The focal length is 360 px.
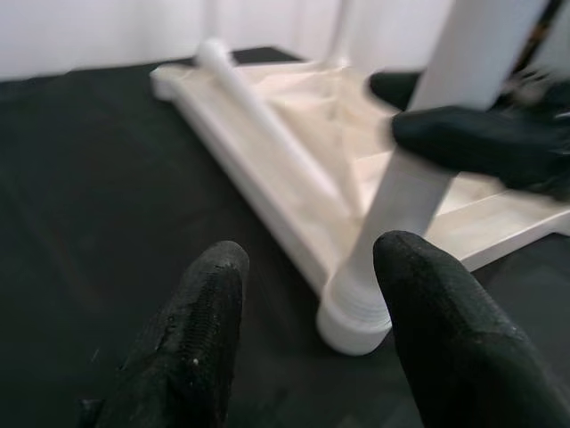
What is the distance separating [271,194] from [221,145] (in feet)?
0.381

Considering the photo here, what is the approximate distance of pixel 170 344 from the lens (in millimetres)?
61

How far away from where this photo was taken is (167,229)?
0.359 m

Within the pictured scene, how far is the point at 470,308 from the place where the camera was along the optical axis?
0.063 metres

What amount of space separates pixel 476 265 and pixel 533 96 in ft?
0.776

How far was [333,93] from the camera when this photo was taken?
59.3 cm

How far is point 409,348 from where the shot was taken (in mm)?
76

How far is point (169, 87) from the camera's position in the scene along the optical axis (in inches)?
21.04

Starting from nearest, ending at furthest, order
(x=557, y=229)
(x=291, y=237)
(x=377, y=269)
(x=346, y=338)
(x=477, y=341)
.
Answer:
(x=477, y=341) → (x=377, y=269) → (x=346, y=338) → (x=291, y=237) → (x=557, y=229)

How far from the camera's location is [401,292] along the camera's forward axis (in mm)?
81

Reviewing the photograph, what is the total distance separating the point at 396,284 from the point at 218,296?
40mm

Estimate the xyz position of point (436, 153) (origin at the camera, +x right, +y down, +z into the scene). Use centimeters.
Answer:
(6.8, -2.6, 16.6)

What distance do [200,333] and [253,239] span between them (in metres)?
0.296

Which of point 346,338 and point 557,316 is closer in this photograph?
point 346,338

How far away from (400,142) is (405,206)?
0.144ft

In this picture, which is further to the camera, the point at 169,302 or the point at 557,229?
the point at 557,229

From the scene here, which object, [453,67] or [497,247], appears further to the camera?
[497,247]

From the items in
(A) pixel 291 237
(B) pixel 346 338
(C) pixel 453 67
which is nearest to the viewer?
(C) pixel 453 67

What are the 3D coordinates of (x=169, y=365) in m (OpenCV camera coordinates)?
(-0.018, 0.024, 0.057)

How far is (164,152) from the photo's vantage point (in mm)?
456

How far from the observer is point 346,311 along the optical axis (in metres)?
0.266

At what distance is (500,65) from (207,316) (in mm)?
166

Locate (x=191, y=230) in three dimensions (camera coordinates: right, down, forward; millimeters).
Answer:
(-93, 19, 361)
